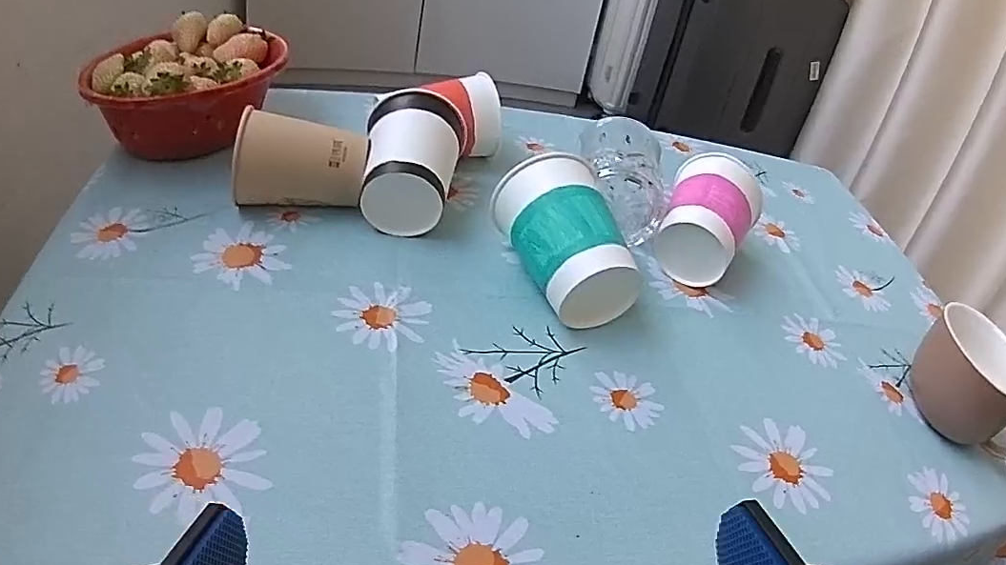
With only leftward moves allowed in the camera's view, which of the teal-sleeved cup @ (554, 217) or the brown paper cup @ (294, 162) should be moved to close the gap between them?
the teal-sleeved cup
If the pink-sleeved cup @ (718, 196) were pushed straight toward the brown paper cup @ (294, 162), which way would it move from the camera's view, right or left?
left
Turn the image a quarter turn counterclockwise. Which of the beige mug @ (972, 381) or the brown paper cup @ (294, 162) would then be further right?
the beige mug
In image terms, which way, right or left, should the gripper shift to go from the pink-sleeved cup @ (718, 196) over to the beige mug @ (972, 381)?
right
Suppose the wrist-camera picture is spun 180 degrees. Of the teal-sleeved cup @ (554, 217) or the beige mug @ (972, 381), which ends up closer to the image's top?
the beige mug
